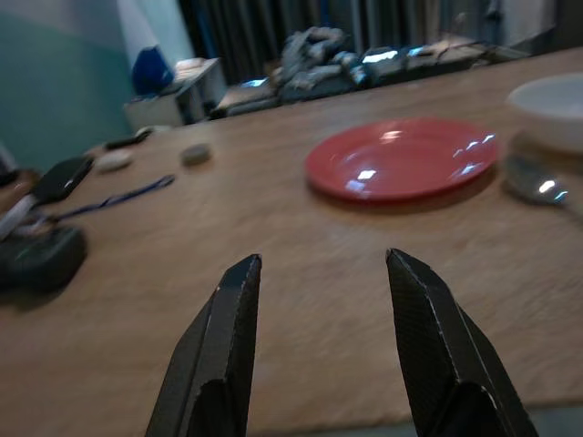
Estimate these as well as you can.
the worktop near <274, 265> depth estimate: 31 cm
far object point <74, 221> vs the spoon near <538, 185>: point <74, 221>
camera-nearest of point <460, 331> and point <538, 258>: point <460, 331>
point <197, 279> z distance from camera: 31 cm
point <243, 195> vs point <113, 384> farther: point <243, 195>
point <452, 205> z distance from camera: 33 cm
